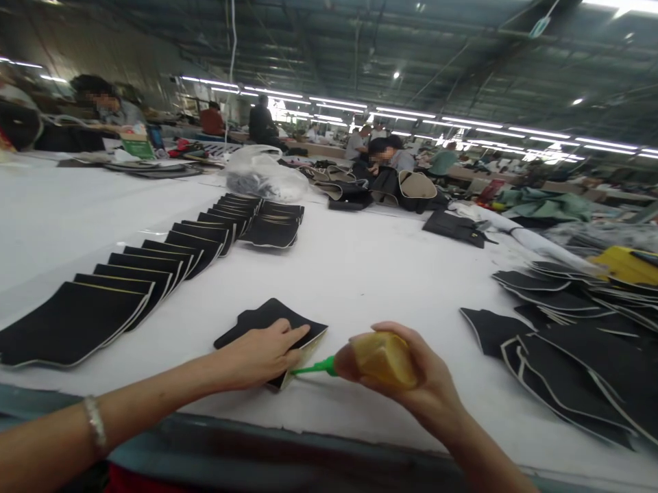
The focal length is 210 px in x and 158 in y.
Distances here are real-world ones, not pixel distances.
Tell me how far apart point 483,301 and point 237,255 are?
1.876ft

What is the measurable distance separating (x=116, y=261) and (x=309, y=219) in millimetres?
514

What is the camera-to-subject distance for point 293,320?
0.328 m

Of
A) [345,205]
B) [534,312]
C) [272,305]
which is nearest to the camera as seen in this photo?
[272,305]

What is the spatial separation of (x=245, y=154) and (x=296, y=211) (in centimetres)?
37.1

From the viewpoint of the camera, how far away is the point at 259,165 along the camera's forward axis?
805 millimetres

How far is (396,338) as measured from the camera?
218 mm

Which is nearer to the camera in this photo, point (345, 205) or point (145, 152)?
point (345, 205)

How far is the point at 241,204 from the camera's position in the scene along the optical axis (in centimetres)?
67.0

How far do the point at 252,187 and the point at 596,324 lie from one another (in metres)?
1.050

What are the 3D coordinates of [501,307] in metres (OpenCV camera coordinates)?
(0.371, 0.178, 0.477)

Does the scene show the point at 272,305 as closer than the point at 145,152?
Yes

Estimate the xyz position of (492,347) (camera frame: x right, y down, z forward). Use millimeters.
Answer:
(277, 228, 372)

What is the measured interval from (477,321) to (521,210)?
41.33 inches

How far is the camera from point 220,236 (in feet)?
1.552

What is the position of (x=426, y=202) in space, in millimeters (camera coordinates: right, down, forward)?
(437, -267, 999)

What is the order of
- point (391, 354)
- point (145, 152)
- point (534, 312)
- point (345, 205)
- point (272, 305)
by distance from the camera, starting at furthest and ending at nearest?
1. point (145, 152)
2. point (345, 205)
3. point (534, 312)
4. point (272, 305)
5. point (391, 354)

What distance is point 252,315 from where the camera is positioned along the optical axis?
12.47 inches

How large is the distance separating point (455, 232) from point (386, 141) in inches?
57.10

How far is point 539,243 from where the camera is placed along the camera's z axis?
85.6 cm

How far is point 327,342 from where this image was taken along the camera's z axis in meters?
0.324

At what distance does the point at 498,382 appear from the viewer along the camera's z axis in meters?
0.316

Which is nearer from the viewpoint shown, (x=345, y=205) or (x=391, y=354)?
(x=391, y=354)
